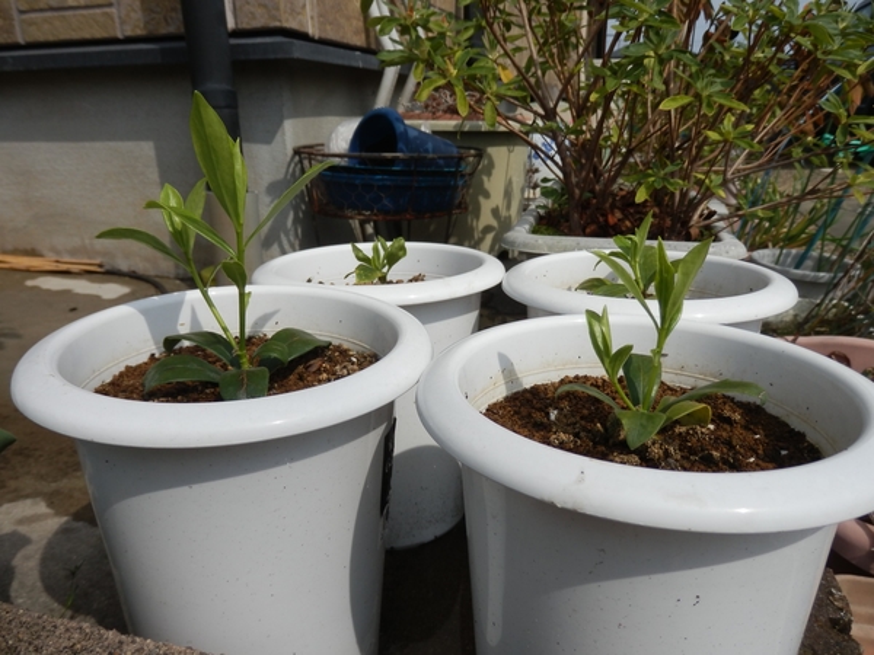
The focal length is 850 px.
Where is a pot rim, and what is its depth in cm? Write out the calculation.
Location: (216, 417)
Edges: (15, 396), (428, 358)
Apparent size = √((428 − 15)² + (396 − 358)²) = 415 px
Real size ≈ 23.8 cm
Depth = focal length × real size / apparent size = 850 × 23.8 / 415 = 48.7 cm
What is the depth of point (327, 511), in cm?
53.4
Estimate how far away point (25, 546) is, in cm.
77.4
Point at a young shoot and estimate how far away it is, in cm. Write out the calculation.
Location: (235, 264)
Edges: (197, 92), (232, 398)
Apparent size = √((232 − 197)² + (398 − 92)²) = 308 px
Real size ≈ 20.1 cm
Depth = focal length × real size / apparent size = 850 × 20.1 / 308 = 55.5 cm
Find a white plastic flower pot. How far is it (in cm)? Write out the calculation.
Location: (443, 325)
Edges: (408, 243), (434, 537)
Apparent size = √((434 − 408)² + (537 − 243)²) = 295 px
Real size ≈ 26.9 cm
Depth = focal length × real size / apparent size = 850 × 26.9 / 295 = 77.5 cm
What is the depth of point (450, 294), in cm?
68.8
